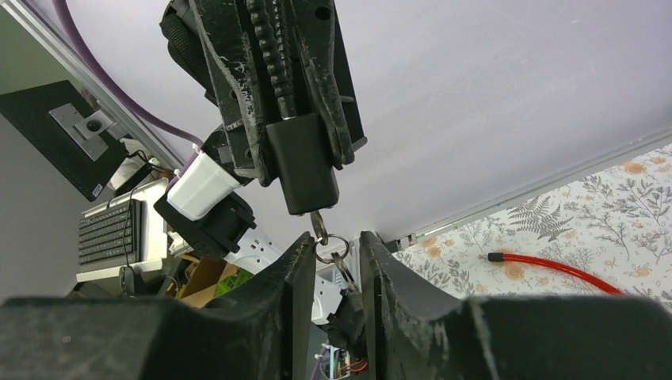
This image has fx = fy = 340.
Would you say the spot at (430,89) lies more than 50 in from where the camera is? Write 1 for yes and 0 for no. 0
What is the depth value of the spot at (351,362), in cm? 64.0
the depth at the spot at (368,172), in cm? 79.7
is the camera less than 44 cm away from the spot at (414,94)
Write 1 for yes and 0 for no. 0
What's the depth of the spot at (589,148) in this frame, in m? 0.752
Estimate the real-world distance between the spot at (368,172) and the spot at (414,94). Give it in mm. 203
